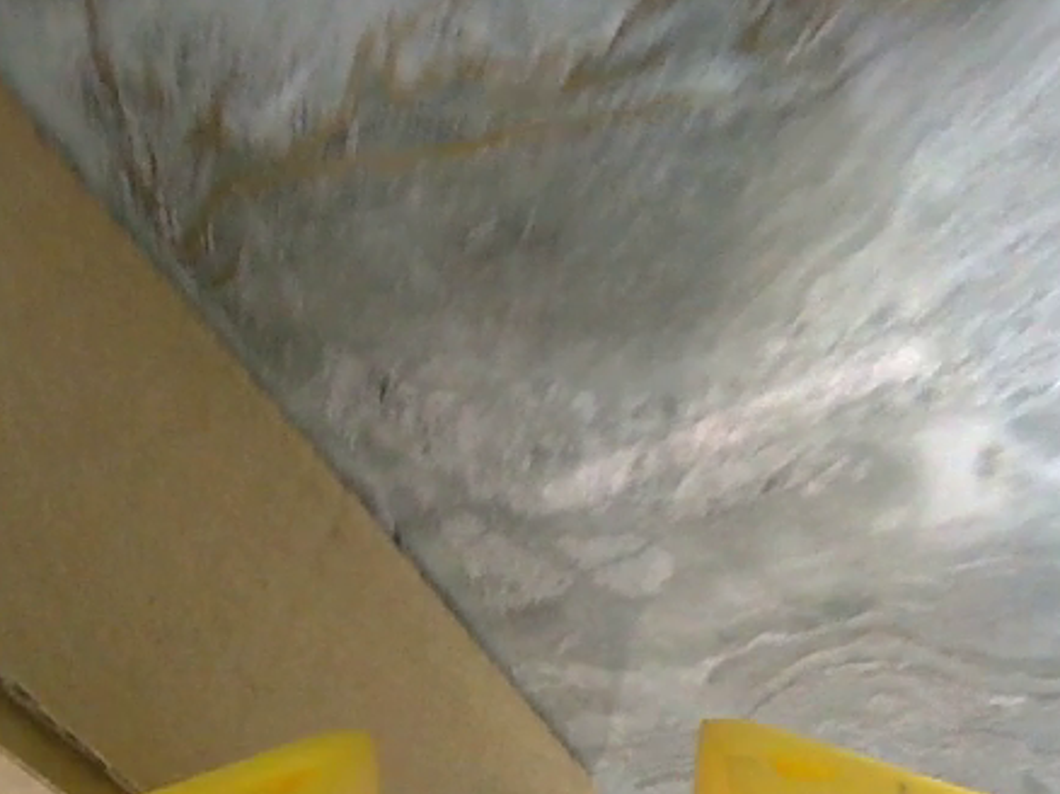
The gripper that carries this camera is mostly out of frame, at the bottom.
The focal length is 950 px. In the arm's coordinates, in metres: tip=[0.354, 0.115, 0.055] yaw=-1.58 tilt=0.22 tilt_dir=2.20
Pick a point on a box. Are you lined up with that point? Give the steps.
Box: pixel (42, 439)
Spot straight below the gripper: (589, 501)
Error right in the image ~ -0.052 m
Error up in the image ~ 0.029 m
Image right, in the arm's axes = (cos(yaw), sin(yaw)) = (cos(-1.58), sin(-1.58)) = (-0.009, -1.000)
Image up, in the arm's axes = (-sin(yaw), cos(yaw)) = (1.000, -0.009)
Move = error right * image right + error up * image up = -0.052 * (-0.009, -1.000) + 0.029 * (1.000, -0.009) = (0.029, 0.052) m
New position = tip + move = (0.354, 0.115) + (0.029, 0.052) = (0.383, 0.167) m
Distance to move = sqrt(0.029**2 + 0.052**2) = 0.060 m
Lined up (within 0.02 m)? 0.060 >= 0.02, so no
